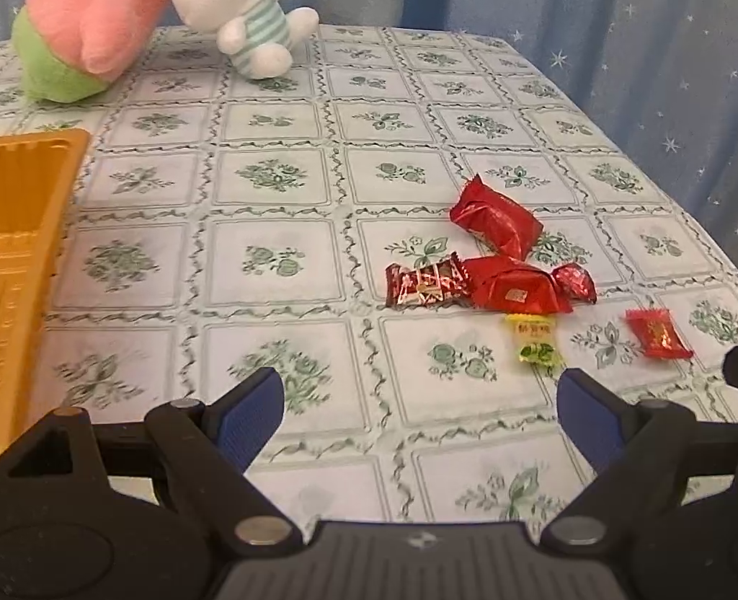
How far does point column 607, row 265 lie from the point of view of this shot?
Somewhere near 36.9 cm.
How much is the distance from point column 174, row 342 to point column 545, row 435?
It's about 20.6 cm.
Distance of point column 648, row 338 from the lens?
I'd say 30.4 cm.
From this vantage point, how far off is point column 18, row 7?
The depth is 70.8 cm.
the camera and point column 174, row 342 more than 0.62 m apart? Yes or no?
No.
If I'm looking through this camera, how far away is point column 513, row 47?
It's roughly 68.4 cm from the lens.
